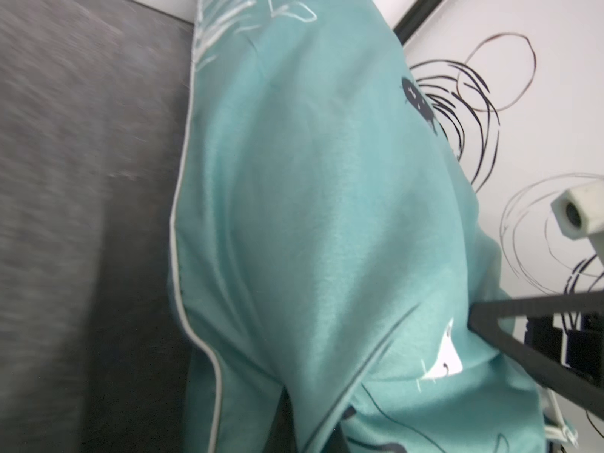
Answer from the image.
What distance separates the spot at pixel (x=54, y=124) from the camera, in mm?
187 mm
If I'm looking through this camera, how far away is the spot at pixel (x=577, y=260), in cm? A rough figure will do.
41 cm
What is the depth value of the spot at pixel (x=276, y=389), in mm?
98 mm
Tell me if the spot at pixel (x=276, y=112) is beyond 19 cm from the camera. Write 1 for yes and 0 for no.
0
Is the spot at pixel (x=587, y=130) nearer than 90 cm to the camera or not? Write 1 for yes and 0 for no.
1
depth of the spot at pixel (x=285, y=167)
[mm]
111 mm
